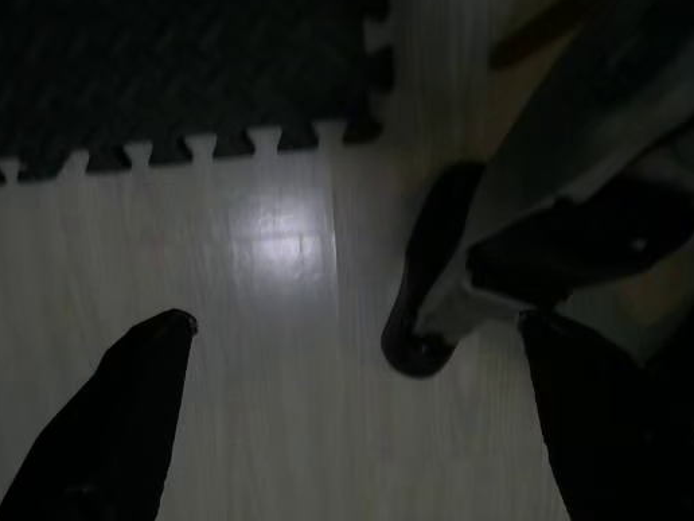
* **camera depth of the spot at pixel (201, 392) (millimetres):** 572
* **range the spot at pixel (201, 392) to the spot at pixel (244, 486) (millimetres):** 121
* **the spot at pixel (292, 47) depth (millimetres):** 464
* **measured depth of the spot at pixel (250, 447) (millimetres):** 588
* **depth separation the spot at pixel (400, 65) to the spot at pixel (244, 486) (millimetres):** 105
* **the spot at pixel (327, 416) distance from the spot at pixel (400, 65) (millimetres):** 358
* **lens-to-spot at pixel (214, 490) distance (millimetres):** 597
